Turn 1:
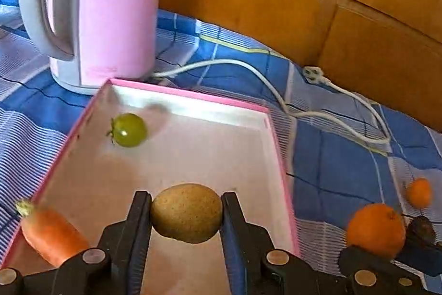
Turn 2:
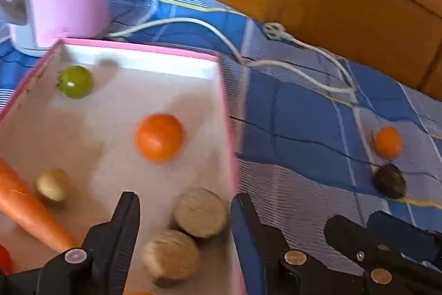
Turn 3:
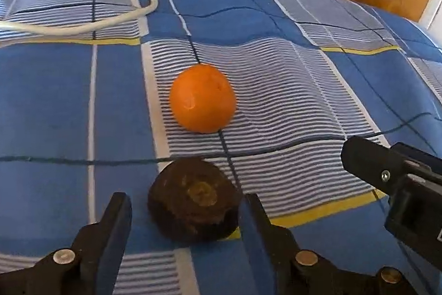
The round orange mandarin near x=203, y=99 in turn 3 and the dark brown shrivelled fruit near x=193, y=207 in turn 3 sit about 61 millimetres from each other.
